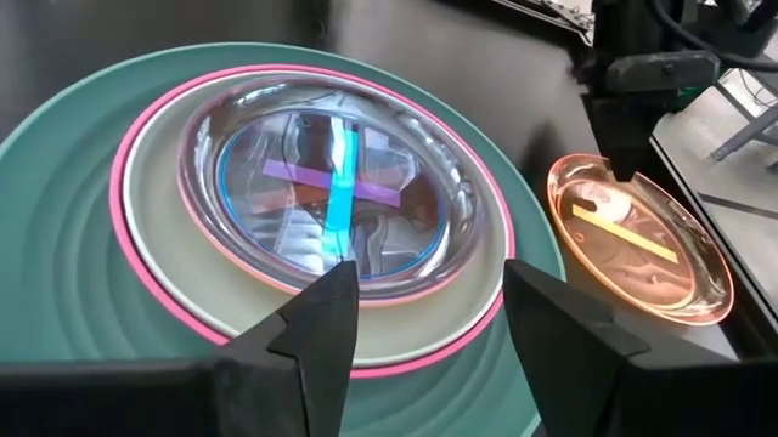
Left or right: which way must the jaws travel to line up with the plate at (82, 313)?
From what I can see, left.
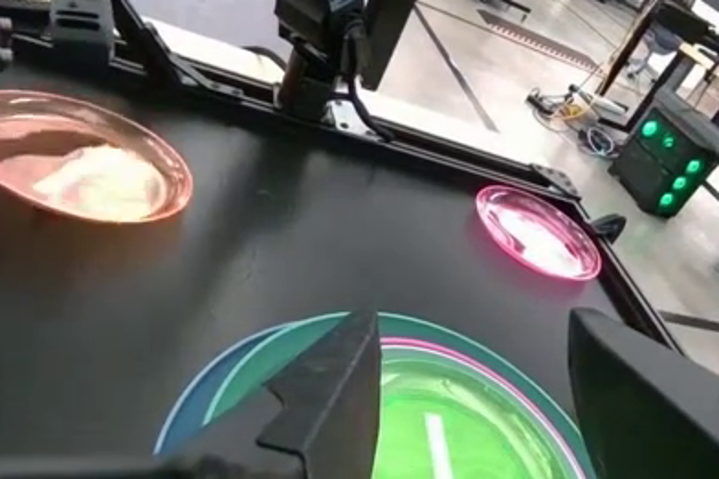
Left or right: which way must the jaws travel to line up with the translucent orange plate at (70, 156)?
From what I can see, left.
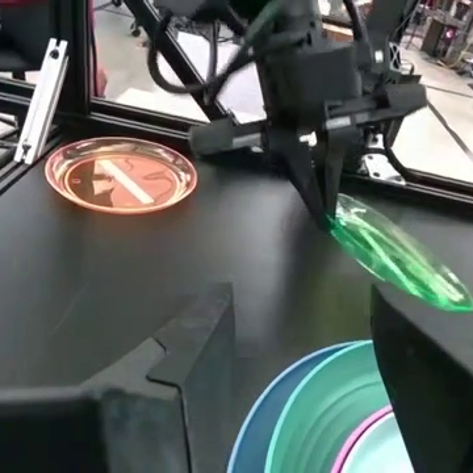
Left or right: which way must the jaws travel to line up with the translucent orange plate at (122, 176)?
From what I can see, left.
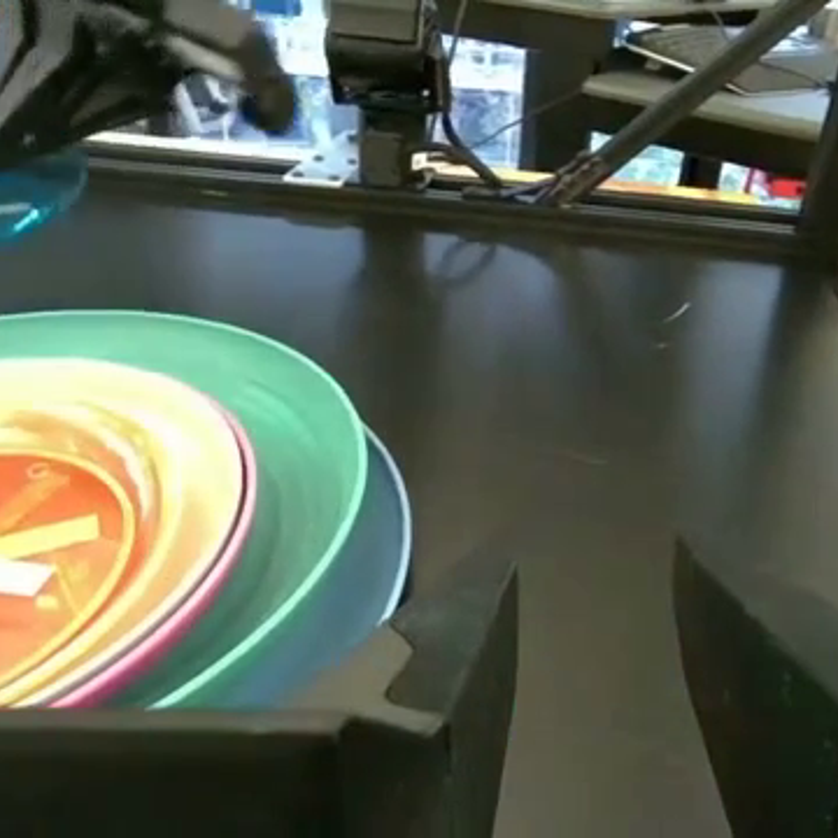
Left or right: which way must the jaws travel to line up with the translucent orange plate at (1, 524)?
From what I can see, left.
